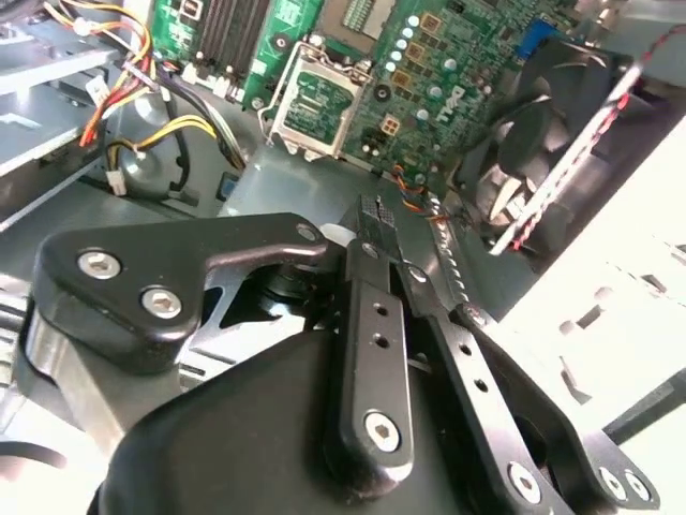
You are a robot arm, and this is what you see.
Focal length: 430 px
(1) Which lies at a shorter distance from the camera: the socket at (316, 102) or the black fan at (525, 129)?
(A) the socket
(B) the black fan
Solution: B
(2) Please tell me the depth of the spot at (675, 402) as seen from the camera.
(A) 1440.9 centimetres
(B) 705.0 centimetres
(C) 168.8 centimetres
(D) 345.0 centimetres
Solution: C
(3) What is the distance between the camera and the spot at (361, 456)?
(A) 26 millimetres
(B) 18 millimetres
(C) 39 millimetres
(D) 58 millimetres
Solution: D
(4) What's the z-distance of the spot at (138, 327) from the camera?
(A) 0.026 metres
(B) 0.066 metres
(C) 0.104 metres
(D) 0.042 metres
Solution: B
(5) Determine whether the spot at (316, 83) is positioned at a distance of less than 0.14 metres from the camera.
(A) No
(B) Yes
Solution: A
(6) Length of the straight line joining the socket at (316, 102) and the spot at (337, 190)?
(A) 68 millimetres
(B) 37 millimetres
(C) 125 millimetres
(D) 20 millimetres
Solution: A
